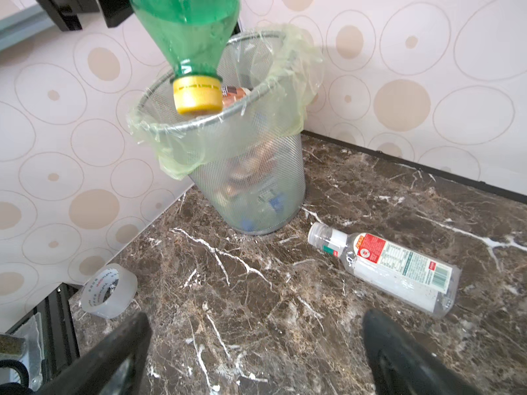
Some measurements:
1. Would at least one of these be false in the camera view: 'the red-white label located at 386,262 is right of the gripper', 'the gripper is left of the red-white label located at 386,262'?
No
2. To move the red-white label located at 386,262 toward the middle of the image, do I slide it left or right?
Left
